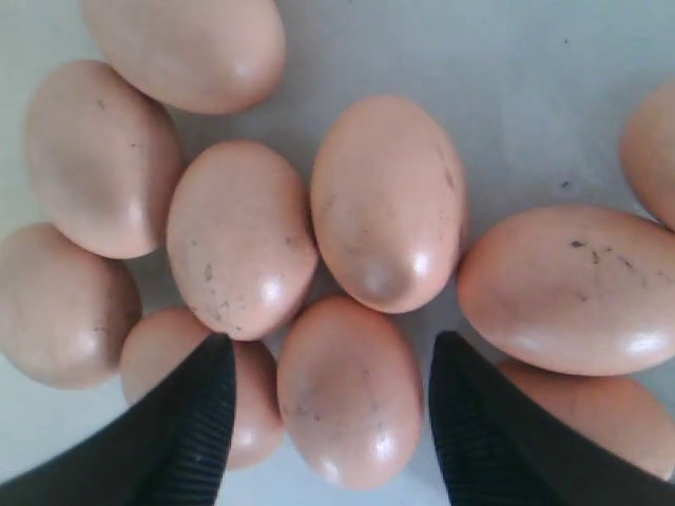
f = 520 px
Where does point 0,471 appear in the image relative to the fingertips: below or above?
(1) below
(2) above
1
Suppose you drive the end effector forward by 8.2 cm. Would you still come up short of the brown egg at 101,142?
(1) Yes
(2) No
2
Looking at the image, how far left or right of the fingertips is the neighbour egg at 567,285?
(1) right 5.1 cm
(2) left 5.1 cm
1
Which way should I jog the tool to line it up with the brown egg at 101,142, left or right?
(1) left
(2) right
1
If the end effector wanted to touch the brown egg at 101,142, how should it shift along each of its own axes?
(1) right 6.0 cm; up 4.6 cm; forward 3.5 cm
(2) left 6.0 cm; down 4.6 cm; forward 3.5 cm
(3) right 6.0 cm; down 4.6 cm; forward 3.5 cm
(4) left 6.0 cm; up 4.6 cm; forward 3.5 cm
4
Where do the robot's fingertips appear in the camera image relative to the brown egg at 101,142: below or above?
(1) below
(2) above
1
